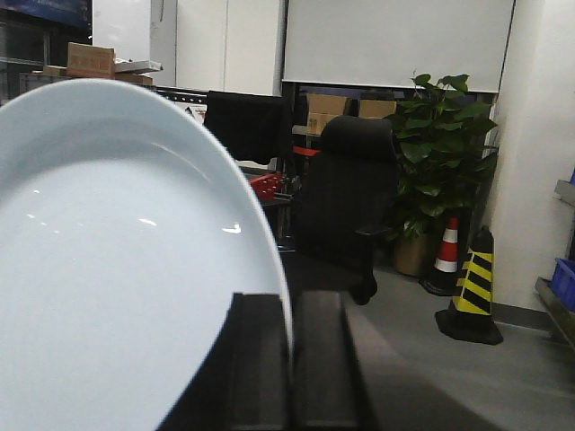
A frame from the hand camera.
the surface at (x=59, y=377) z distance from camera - 16.4 centimetres.
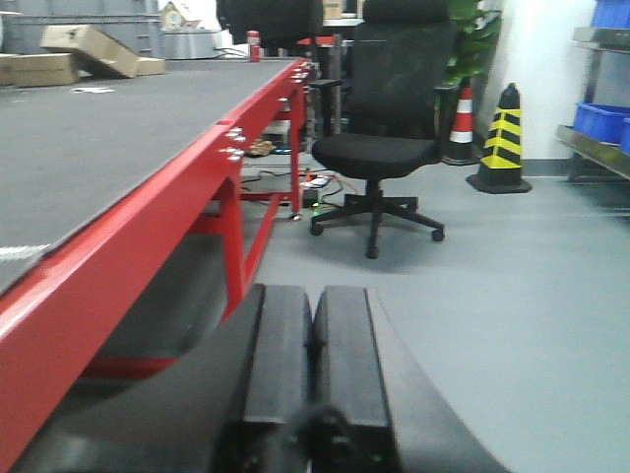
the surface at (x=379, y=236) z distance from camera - 235.7 centimetres.
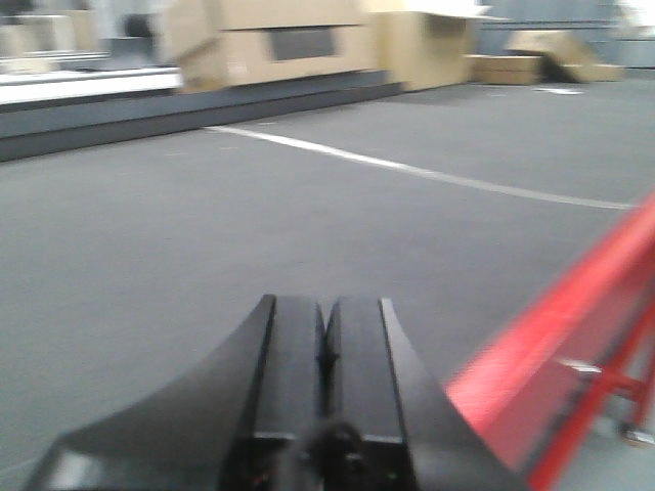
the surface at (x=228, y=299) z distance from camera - 43.9 centimetres.
